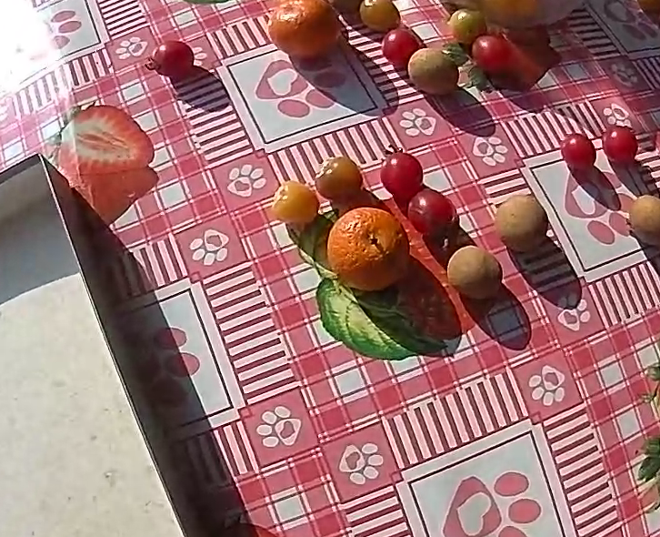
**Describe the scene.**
Small fruits are scattered over a red and white patterned cloth in bright sunlight, including orange citrus fruits, red and yellow round fruits and tan round ones. The cloth has checks, stripes, paw prints and strawberry pictures. Part of a shallow white tray or box is at the left.

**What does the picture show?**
It shows small colourful fruits on a sunlit patterned cloth beside a white tray or box.

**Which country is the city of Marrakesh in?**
Morocco

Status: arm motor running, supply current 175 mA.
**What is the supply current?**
The supply current is 175 mA.

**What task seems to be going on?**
Possibly picking or sorting fruit

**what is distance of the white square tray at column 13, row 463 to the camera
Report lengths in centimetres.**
23.4 cm.

